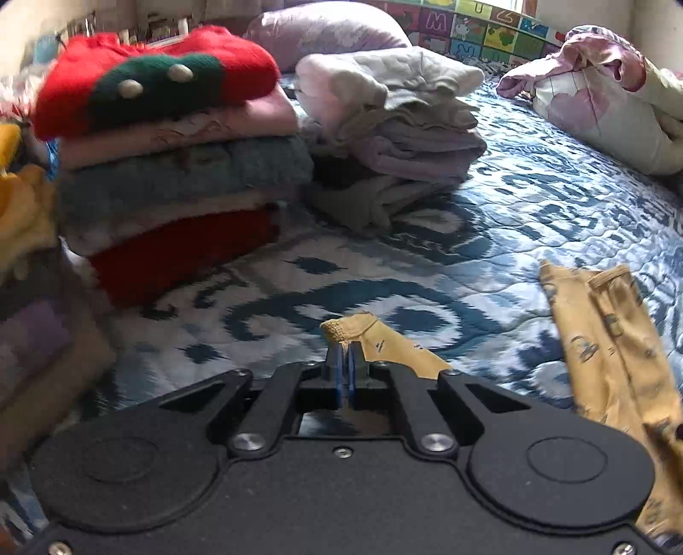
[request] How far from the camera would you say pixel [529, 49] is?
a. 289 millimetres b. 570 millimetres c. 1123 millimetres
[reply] c. 1123 millimetres
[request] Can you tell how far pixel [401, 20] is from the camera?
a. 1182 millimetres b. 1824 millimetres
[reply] a. 1182 millimetres
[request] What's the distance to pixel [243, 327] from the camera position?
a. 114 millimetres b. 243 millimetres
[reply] b. 243 millimetres
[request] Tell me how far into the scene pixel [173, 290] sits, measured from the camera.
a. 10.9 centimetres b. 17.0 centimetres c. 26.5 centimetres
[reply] c. 26.5 centimetres
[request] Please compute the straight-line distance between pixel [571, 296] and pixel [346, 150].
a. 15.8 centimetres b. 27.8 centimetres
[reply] b. 27.8 centimetres
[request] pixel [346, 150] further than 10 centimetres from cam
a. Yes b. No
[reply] a. Yes
